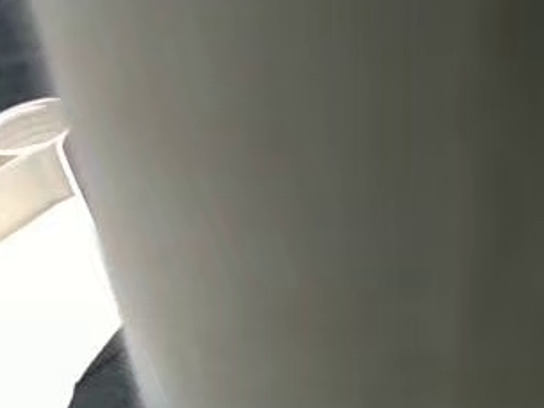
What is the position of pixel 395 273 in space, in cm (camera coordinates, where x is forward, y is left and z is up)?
(5.2, -0.9, -0.5)

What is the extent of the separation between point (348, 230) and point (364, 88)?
0.035 feet

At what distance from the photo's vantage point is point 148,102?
0.171ft

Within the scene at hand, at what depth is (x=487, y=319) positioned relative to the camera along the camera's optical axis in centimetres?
5.3

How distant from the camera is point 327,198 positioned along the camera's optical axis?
0.165 ft

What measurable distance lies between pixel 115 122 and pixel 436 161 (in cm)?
2.4

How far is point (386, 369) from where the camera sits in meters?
0.057

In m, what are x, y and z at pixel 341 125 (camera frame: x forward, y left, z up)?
(0.047, -0.005, 0.005)

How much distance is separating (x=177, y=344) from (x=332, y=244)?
20 mm

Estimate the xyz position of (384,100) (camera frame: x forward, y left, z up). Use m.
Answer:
(0.046, -0.007, 0.007)

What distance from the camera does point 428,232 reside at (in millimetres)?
50

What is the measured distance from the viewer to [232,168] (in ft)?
0.169

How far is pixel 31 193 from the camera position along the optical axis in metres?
0.347

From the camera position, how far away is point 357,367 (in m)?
0.057

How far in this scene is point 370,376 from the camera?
0.058 meters
